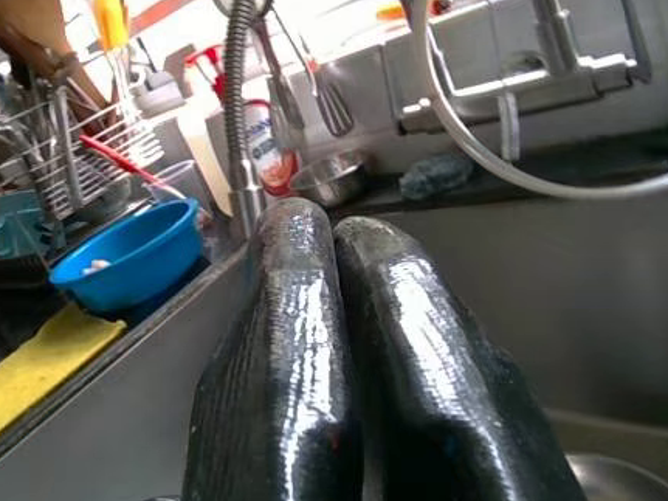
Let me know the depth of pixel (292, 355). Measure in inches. 2.4 in.
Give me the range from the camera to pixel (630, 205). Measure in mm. 440 mm.
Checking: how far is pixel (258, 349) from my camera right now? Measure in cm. 6.2 cm.
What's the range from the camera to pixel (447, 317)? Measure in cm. 6.8 cm.
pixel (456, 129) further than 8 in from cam Yes.
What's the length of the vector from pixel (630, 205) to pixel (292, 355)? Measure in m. 0.433 m.
